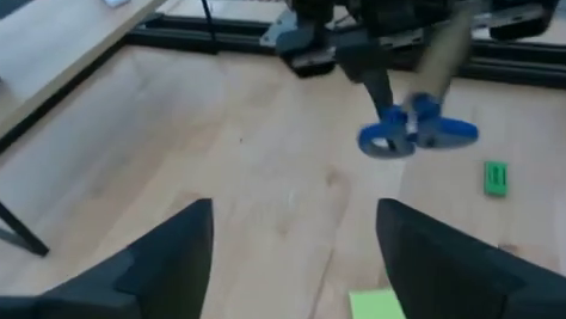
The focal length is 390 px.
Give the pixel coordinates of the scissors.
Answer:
(414,133)

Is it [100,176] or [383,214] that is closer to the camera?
[383,214]

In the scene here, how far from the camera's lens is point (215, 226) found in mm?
409

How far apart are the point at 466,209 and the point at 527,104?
0.19 meters

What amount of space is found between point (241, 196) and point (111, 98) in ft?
1.02

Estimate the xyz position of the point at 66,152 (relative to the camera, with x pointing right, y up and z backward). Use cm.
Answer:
(-30.0, 1.0, -51.7)

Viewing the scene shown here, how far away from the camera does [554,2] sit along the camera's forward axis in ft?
0.78

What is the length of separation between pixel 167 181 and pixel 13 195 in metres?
0.20

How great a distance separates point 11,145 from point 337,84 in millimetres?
483

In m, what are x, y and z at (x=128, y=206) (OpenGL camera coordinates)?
(-0.180, -0.054, -0.441)

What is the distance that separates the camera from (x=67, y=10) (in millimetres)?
485

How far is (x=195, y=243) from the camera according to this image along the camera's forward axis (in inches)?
3.35

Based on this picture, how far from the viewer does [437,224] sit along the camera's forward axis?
3.52 inches

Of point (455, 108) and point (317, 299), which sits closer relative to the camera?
point (317, 299)

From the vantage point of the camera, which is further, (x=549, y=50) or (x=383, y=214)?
(x=549, y=50)

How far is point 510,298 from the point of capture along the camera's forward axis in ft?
0.20

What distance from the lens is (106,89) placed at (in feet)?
2.02

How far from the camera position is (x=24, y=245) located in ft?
1.36
